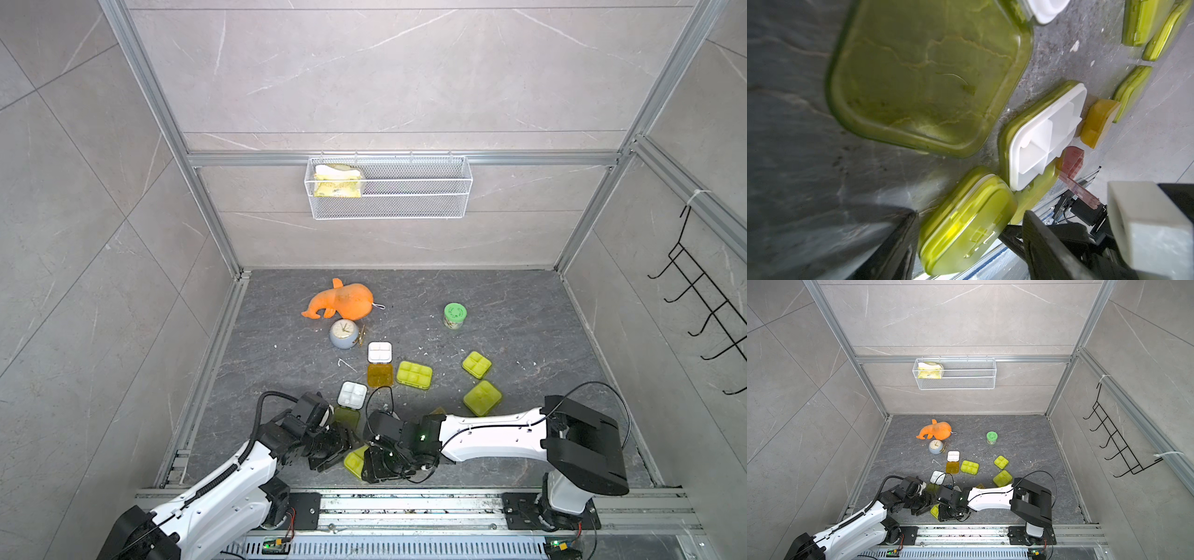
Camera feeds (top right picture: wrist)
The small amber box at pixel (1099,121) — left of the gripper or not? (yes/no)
no
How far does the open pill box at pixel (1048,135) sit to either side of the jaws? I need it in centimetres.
That's 6.1 cm right.
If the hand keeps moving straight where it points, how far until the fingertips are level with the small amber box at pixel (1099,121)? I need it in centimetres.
That'd be 12.9 cm.
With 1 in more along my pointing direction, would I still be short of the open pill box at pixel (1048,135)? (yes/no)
yes
